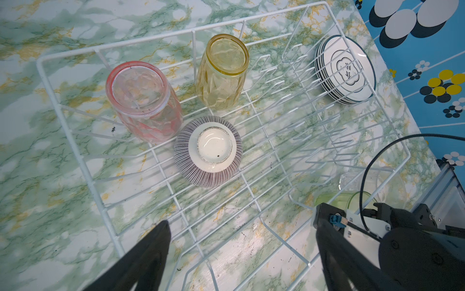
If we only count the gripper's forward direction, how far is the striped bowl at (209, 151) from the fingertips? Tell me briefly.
13.0 cm from the fingertips.
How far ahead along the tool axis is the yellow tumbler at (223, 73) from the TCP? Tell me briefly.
I'd say 17.0 cm.
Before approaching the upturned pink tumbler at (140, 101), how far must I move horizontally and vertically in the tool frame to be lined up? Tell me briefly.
It's 11.1 cm to the left and 3.8 cm up.
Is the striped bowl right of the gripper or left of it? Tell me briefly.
Going by the photo, left.
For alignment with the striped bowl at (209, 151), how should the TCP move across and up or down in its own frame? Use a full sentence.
Move the gripper 4.3 cm to the left and 3.1 cm down.
